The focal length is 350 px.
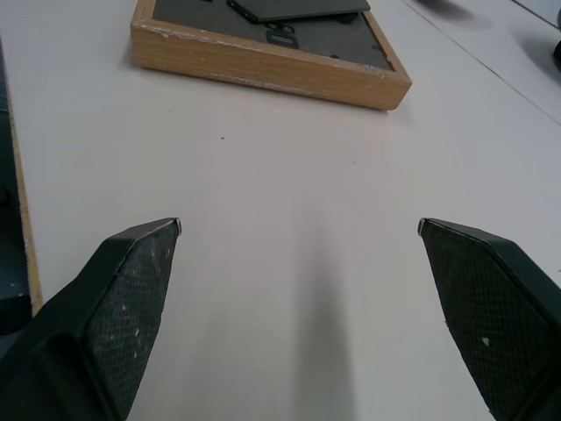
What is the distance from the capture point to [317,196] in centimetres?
16.3

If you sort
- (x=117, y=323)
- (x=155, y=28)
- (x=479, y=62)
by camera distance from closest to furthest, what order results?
(x=117, y=323) < (x=155, y=28) < (x=479, y=62)

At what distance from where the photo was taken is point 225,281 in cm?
12.5

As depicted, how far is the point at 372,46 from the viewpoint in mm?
234

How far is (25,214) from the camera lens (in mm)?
118

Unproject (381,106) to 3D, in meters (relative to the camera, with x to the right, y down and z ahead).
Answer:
(0.068, -0.067, 0.222)

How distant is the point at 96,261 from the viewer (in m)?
0.07

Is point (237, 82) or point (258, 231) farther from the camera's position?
point (237, 82)

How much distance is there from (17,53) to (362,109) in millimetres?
191

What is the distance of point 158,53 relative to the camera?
177 millimetres

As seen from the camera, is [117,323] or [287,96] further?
[287,96]

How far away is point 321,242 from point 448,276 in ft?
0.21

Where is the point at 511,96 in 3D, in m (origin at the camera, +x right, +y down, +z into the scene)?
(0.202, -0.098, 0.294)

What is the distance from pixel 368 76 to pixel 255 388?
0.577 ft

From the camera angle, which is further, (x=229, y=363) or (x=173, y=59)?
(x=173, y=59)

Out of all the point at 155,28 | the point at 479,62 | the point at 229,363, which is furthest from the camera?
the point at 479,62

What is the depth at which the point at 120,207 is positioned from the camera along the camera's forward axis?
12.9 centimetres

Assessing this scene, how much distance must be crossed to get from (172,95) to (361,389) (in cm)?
15.9

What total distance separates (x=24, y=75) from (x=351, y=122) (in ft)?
0.56

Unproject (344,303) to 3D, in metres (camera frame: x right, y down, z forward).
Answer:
(0.027, 0.036, 0.134)

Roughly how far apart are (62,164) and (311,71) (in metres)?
0.14

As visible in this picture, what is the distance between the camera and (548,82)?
33.1 cm

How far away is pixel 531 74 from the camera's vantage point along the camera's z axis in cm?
33.4
